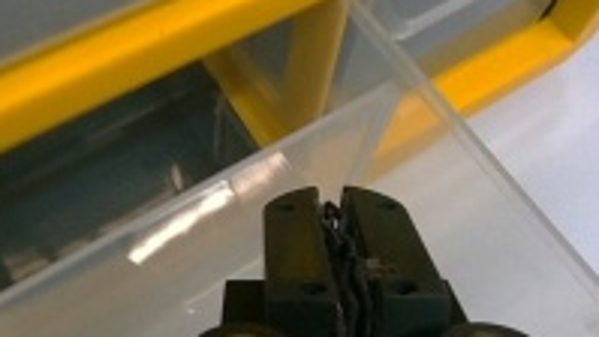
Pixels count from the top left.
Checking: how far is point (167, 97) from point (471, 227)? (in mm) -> 121 millimetres.
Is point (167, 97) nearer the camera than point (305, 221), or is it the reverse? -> Point (305, 221).
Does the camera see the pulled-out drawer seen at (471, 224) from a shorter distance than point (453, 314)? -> Nope.
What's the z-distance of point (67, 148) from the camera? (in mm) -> 219 millimetres.
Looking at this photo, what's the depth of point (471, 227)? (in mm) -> 245 millimetres.
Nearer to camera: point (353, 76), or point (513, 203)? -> Point (513, 203).
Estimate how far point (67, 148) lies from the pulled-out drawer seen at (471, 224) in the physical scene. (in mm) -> 147 millimetres.
